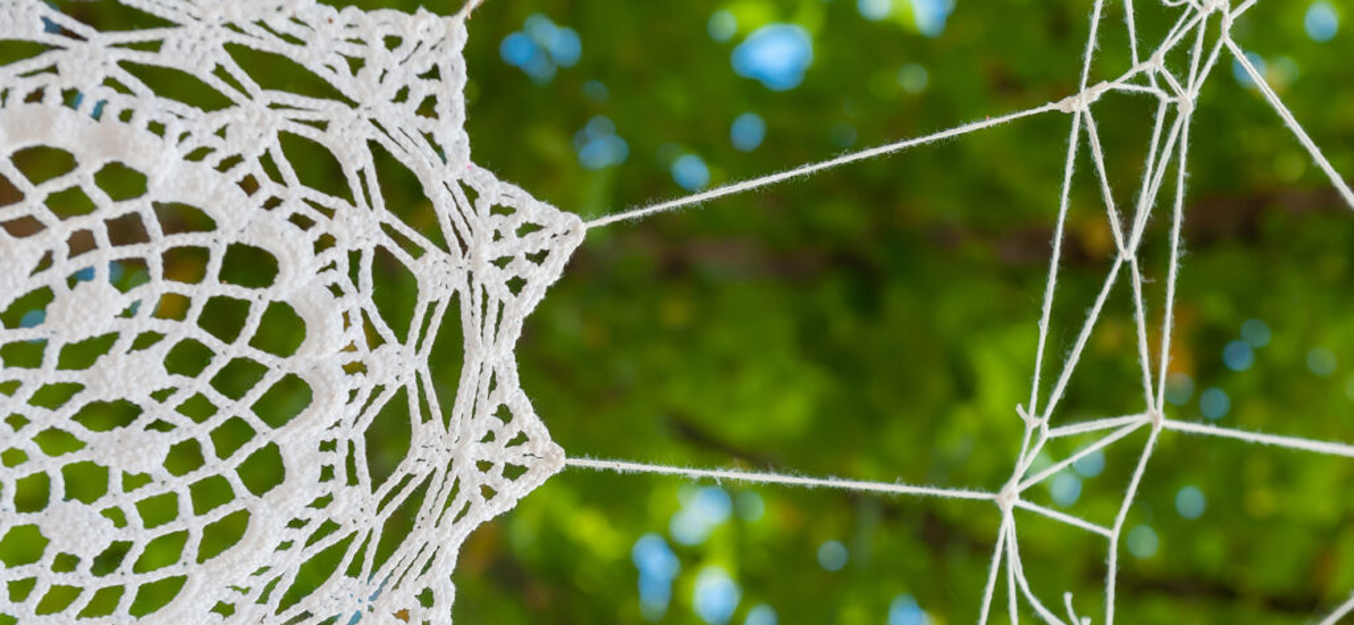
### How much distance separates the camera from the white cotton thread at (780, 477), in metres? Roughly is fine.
The camera is separated from the white cotton thread at (780, 477) by 0.33 m.

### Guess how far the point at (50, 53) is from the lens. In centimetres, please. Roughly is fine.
The point at (50, 53) appears at a camera distance of 30 cm.

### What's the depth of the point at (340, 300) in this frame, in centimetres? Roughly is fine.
From the lens, the point at (340, 300) is about 33 cm away.

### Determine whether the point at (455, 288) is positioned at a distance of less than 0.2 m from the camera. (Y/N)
N

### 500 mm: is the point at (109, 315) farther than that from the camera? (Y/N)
N

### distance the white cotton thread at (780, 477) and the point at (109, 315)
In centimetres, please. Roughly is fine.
The actual distance between the white cotton thread at (780, 477) and the point at (109, 315) is close to 12 cm.

